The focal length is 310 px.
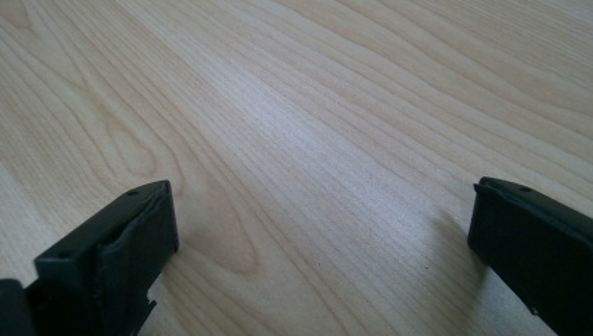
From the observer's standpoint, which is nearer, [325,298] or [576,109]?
[325,298]

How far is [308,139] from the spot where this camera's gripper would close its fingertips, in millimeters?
18

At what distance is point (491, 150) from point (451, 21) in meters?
0.07

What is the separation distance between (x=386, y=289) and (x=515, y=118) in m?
0.09

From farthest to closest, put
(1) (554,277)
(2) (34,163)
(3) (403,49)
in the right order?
(3) (403,49) > (2) (34,163) > (1) (554,277)

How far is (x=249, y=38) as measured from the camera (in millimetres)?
139

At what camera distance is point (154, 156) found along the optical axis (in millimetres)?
112

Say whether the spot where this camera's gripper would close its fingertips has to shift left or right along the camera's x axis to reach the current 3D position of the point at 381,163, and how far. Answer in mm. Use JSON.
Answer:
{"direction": "right", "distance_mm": 22}

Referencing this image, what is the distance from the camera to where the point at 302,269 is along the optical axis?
0.10 metres

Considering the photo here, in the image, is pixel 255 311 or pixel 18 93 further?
pixel 18 93

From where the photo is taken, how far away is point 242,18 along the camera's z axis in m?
0.14

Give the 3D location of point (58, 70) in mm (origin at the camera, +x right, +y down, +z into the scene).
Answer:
(-102, -42, 130)

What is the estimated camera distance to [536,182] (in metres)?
0.11

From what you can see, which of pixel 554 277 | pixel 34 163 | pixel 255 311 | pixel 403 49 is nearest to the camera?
pixel 554 277

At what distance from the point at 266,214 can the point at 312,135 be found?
0.04m

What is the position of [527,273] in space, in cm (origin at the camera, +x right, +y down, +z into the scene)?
(5.2, 2.4, 6.7)

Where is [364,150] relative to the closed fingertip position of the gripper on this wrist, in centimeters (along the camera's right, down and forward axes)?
(1.7, -1.3, 0.2)

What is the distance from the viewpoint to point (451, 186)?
10.8 centimetres

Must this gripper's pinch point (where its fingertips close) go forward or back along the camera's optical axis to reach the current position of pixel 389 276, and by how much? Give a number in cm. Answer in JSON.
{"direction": "back", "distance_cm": 1.7}

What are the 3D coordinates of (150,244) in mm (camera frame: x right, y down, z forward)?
(-34, 18, 70)

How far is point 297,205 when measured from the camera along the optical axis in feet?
0.34

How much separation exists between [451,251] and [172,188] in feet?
0.32

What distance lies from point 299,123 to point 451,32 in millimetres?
88

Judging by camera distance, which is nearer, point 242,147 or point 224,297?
point 224,297

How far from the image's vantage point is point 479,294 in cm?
9.3

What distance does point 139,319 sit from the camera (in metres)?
0.07

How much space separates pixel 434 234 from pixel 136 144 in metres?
0.11
